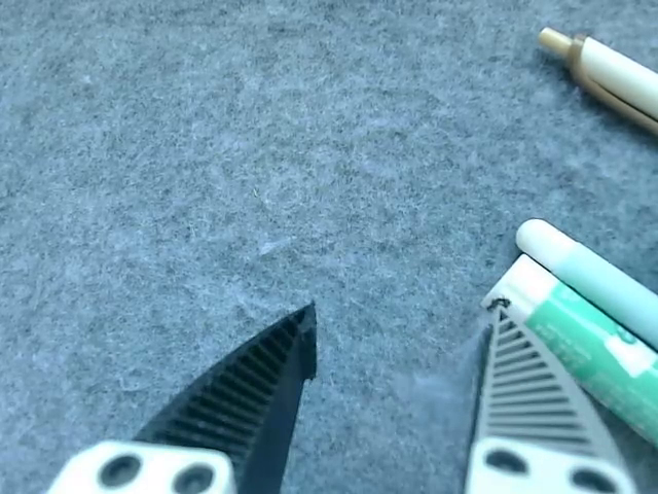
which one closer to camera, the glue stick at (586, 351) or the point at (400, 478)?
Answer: The glue stick at (586, 351) is nearer the lens.
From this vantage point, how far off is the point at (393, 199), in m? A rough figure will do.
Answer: That's 0.16 m.
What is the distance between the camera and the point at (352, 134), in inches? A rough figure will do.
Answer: About 7 in from the camera.
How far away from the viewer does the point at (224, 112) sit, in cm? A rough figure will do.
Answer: Roughly 18 cm.
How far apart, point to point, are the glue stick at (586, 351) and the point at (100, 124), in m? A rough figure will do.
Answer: The distance is about 0.20 m.
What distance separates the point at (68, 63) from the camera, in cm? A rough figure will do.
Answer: 21 cm or so.
